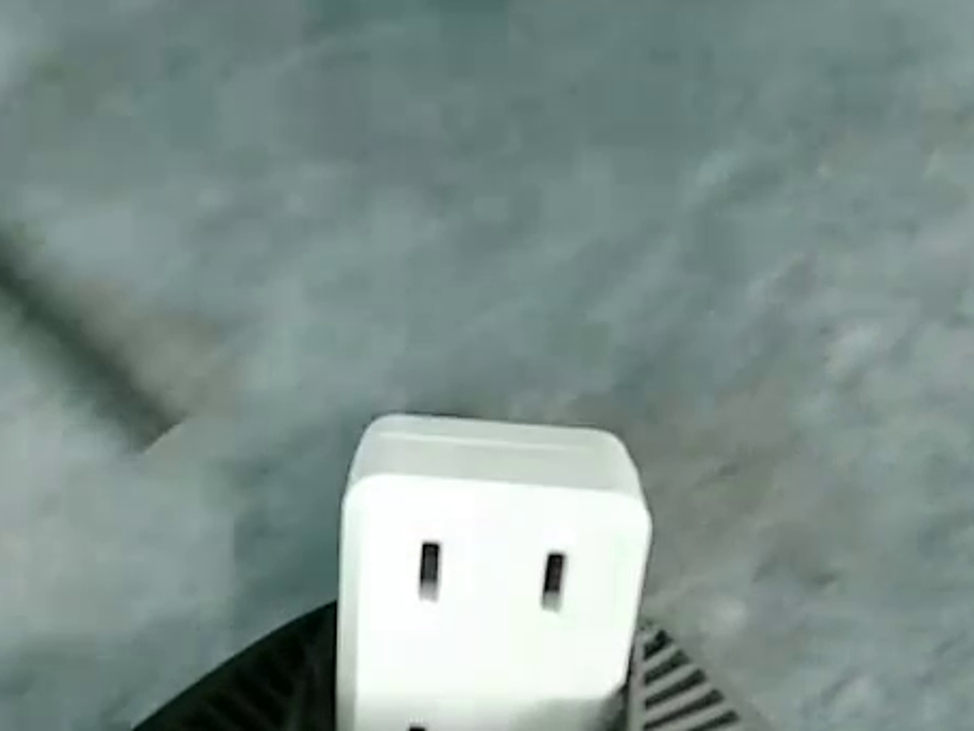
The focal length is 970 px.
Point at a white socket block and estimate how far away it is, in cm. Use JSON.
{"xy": [494, 552], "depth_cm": 9.8}
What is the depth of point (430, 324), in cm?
10.6
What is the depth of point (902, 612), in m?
0.138
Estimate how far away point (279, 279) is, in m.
0.101
